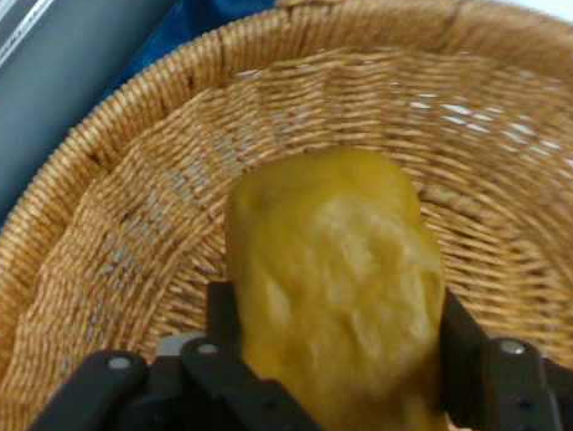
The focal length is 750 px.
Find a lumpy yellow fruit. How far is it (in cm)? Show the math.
Location: (339, 272)
Opposite edges: (236, 294), (444, 291)
Size in pixels = √((444 - 236)² + (294 - 291)²) = 208 px
Actual size ≈ 4.3 cm
Distance from the camera = focal length · actual size / size in pixels = 750 · 4.3 / 208 = 15.5 cm
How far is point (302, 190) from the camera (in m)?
0.16
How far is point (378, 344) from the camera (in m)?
0.15
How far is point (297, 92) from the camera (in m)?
0.27
